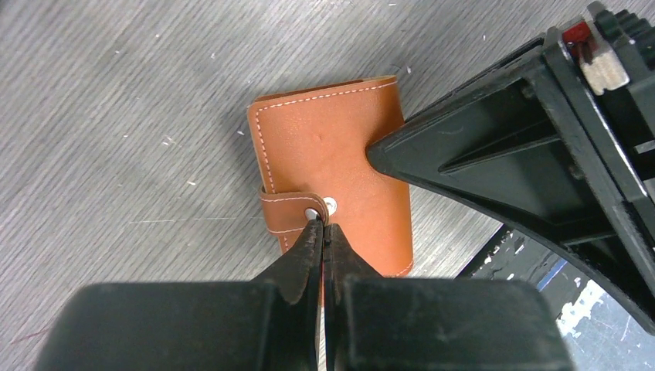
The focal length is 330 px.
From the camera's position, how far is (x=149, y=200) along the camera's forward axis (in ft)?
0.53

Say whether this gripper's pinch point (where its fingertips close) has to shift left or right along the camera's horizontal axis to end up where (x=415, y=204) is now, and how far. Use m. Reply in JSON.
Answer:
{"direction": "right", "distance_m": 0.057}

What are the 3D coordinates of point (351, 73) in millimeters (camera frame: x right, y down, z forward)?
(12, -58, 171)

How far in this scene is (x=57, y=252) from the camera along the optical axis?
156 millimetres

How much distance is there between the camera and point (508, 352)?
0.03m

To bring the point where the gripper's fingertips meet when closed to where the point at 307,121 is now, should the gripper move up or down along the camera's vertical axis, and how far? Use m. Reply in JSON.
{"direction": "up", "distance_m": 0.046}

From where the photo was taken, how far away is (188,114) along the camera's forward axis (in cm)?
15.5

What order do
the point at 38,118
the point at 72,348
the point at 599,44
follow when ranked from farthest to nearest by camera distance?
1. the point at 38,118
2. the point at 599,44
3. the point at 72,348

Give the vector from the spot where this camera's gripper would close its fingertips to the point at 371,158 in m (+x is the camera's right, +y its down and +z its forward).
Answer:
(0.023, -0.031, 0.002)

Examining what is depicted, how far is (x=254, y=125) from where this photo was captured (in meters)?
0.14

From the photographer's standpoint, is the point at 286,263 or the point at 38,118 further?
the point at 38,118

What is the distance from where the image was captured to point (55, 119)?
5.54 inches

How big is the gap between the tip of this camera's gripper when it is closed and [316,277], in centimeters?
6.5

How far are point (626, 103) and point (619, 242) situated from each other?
0.05 meters

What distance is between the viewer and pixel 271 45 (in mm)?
156

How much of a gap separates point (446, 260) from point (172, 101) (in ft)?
0.62

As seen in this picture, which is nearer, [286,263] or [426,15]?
[286,263]

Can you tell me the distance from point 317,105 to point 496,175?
7.5 cm

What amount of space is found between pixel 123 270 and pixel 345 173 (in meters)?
0.12

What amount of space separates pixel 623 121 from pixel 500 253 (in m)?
0.16

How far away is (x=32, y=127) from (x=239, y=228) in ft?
0.32

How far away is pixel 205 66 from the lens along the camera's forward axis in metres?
0.15

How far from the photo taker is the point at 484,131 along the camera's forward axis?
0.12 m

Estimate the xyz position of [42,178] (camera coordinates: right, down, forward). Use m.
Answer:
(-0.125, -0.004, 0.146)

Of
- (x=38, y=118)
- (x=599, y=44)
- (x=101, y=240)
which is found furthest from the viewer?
(x=101, y=240)

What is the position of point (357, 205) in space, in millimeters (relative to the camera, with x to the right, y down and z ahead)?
(14, 8, 160)

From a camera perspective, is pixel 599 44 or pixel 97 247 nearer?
pixel 599 44
